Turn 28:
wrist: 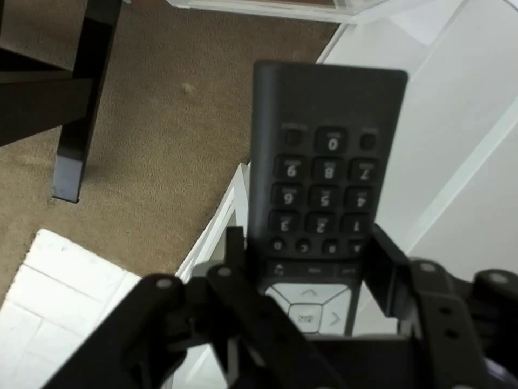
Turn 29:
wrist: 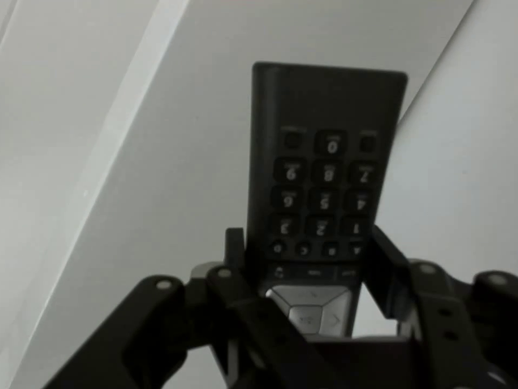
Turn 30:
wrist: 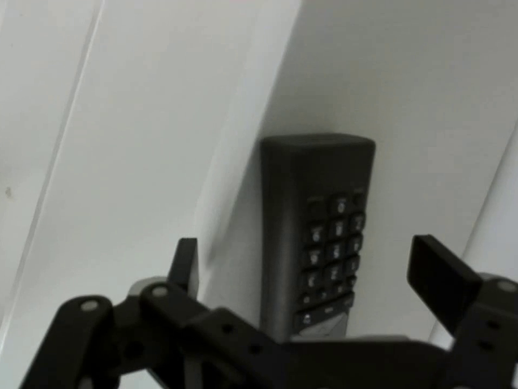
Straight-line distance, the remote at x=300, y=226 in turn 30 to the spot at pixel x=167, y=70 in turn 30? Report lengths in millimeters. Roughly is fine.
325 mm.
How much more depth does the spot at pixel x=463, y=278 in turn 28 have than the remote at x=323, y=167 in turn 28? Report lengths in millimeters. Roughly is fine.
318 mm.
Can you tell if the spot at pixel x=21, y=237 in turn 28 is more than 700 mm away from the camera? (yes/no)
Yes.
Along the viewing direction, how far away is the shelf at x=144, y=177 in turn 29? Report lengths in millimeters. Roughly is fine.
202 mm.
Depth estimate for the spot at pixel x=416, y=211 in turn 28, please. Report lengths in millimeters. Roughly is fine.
726 mm.
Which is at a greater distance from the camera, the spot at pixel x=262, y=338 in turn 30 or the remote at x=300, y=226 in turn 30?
The remote at x=300, y=226 in turn 30.
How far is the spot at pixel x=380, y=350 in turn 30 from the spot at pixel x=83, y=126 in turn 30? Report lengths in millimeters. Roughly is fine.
364 mm.
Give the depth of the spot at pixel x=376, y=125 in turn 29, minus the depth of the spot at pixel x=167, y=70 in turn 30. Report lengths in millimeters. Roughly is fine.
-293 mm.
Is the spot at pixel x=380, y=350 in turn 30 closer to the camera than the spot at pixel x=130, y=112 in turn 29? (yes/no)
Yes.
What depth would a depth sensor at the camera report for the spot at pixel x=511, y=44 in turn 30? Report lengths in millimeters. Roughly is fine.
281 mm.
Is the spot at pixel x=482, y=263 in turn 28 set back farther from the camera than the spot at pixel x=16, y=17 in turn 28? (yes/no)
No.
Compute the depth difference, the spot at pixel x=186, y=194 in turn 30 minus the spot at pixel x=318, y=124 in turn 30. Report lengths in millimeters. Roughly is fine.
294 mm.
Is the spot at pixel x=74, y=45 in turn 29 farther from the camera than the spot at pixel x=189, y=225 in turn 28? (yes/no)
No.
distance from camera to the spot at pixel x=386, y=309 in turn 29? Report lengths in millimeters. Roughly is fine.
141 mm.
